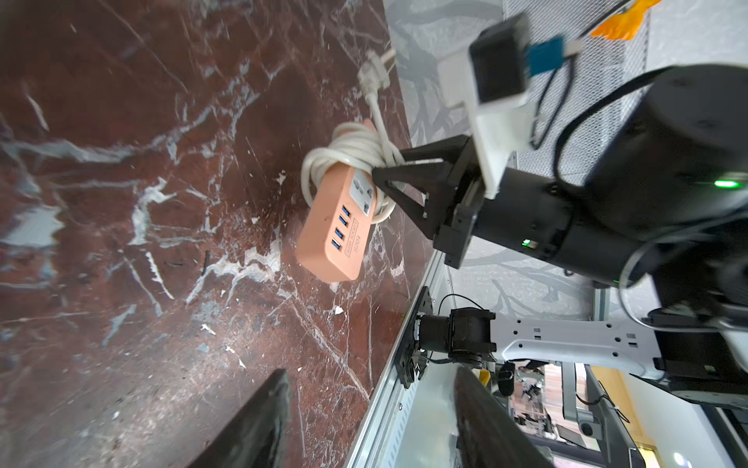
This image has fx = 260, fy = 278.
The longest measurement of the plug is around 9.7 cm.
The plug measures 5.6 cm across.
Measured from the camera, the plug is 20.2 cm away.
